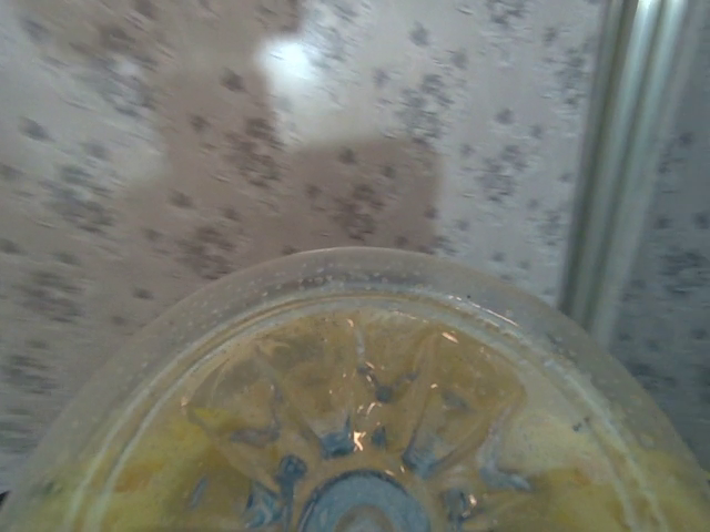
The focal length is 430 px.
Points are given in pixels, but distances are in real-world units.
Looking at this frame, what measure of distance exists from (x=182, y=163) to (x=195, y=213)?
0.04 metres

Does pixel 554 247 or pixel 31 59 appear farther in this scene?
pixel 554 247

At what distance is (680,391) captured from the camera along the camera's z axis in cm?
35.1

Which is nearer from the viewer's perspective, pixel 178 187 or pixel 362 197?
pixel 178 187

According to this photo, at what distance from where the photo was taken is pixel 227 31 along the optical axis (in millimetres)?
239

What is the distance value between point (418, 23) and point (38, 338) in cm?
35.2

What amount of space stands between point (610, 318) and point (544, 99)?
0.747 feet

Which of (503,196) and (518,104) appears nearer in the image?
(518,104)

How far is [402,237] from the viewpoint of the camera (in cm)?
34.9

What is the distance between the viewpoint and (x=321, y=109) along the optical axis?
0.28 metres

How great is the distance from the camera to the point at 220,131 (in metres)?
0.27

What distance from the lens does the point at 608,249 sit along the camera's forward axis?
14.35 inches

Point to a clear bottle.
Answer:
[366,444]

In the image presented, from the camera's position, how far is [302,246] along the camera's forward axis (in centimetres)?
33.1

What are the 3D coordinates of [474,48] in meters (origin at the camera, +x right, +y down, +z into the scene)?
(0.075, -0.139, 0.273)

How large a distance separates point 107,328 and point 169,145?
0.534 feet

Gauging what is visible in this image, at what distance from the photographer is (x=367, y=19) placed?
25.0 centimetres

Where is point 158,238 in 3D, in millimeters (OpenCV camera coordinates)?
(-139, -19, 302)
